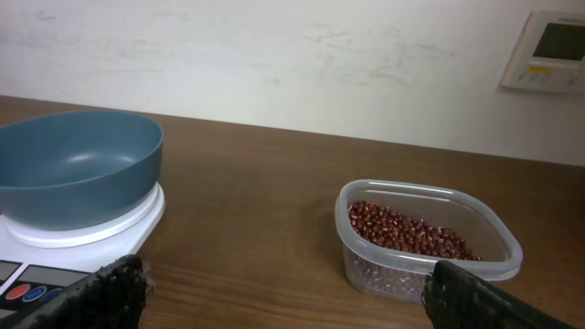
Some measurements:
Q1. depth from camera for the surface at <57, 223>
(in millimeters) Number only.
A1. 259

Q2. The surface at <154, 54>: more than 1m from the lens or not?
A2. No.

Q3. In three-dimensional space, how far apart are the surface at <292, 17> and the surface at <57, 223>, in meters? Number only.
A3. 0.461

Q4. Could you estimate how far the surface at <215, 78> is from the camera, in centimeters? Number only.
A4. 59.5

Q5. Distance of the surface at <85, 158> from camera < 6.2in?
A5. No.

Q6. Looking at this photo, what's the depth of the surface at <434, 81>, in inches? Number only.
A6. 21.8

